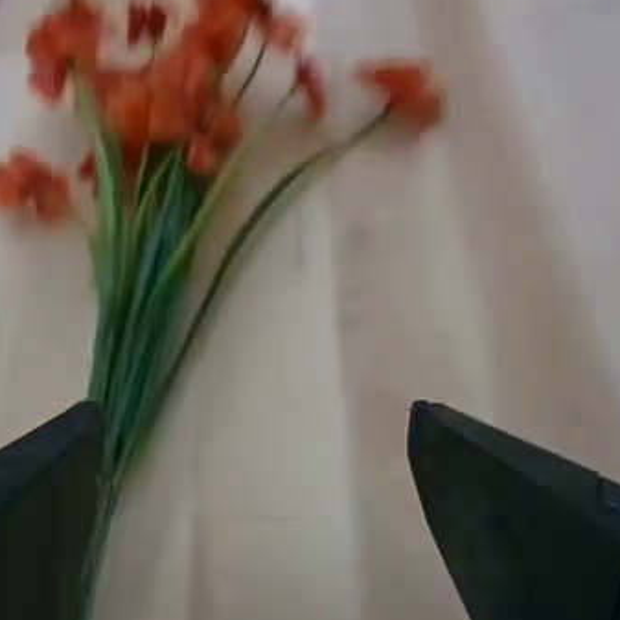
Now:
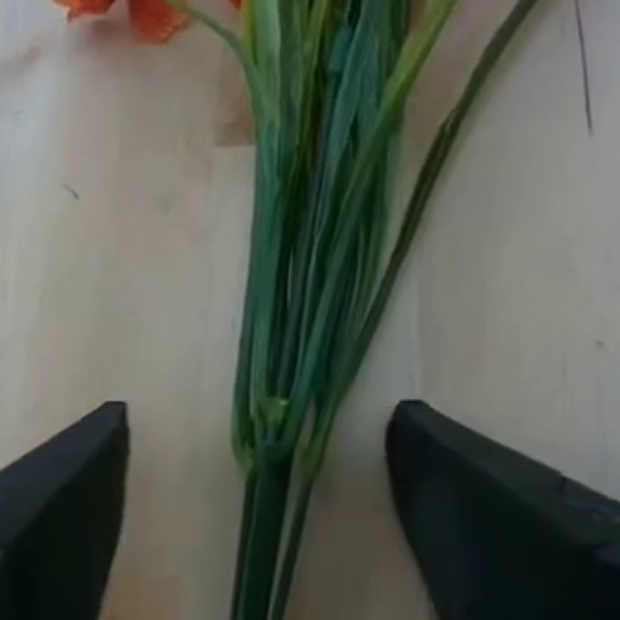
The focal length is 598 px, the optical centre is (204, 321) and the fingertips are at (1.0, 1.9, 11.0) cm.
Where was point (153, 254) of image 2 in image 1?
[45, 358]
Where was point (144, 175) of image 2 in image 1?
[43, 310]
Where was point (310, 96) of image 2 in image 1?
[130, 268]
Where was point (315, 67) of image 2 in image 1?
[135, 248]
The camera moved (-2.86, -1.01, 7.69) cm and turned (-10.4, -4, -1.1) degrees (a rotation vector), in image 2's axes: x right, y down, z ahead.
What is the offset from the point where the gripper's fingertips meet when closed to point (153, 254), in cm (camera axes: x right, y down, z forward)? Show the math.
Same point in image 1: (45, 358)
Lens distortion: small
Without the rotation = (45, 358) rotated by (10.4, 4, 1.1) degrees = (89, 247)
Parallax in x = 89 - 153 = -64 px
Pixels from centre = 89 - 204 = -115 px
Depth = (focal length * move right - pixels from centre * move ahead) / parallax = (598 * (-2.86) - (-115) * 7.69) / (-64) = (-1710.28 - (-884.35)) / (-64) = -825.93 / (-64) = 12.9 cm
Right of the camera = (x - centre x) * depth / focal length = (153 - 204) * 12.9 / 598 = -1.1 cm
Down from the camera = (y - centre y) * depth / focal length = (254 - 321) * 12.9 / 598 = -1.4 cm
Offset = (right, down, depth) - fingertips = (-1.1, -1.4, 12.9) - (1.0, 1.9, 11.0) = (-2.1, -3.3, 1.9) cm
If I closed now, would that point be between the fingertips? no
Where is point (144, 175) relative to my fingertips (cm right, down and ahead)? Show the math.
Same point in image 1: (43, 310)
Lens distortion: small
Without the rotation = (43, 310) rotated by (10.4, 4, 1.1) degrees = (86, 198)
Parallax in x = 86 - 144 = -58 px
Pixels from centre = 86 - 204 = -118 px
Depth = (focal length * move right - pixels from centre * move ahead) / parallax = (598 * (-2.86) - (-118) * 7.69) / (-58) = (-1710.28 - (-907.42)) / (-58) = -802.86 / (-58) = 13.8 cm
Right of the camera = (x - centre x) * depth / focal length = (144 - 204) * 13.8 / 598 = -1.4 cm
Down from the camera = (y - centre y) * depth / focal length = (175 - 321) * 13.8 / 598 = -3.4 cm
Offset = (right, down, depth) - fingertips = (-1.4, -3.4, 13.8) - (1.0, 1.9, 11.0) = (-2.4, -5.3, 2.8) cm
If I closed now, would that point be between the fingertips? no
